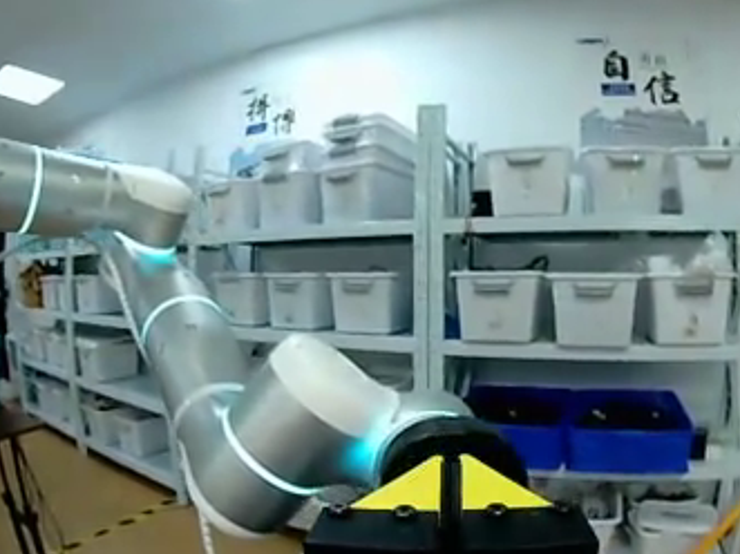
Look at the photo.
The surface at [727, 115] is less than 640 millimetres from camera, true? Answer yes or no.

No.

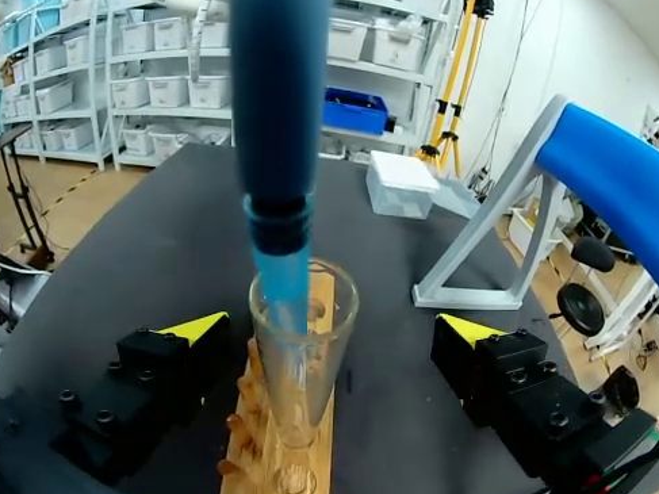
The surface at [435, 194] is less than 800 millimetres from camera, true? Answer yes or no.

Yes.

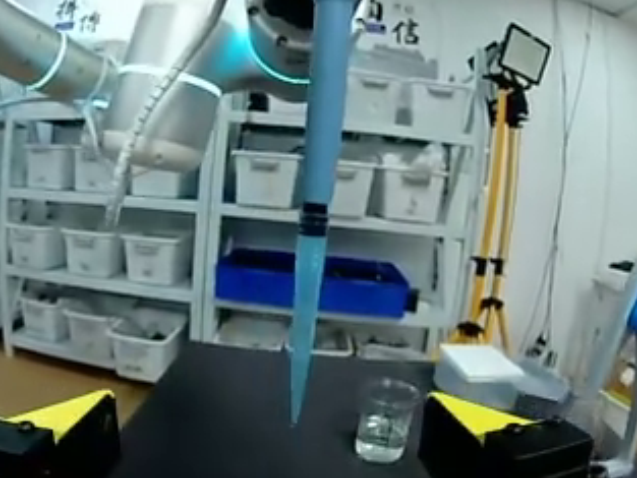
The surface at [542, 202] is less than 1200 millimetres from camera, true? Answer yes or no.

No.

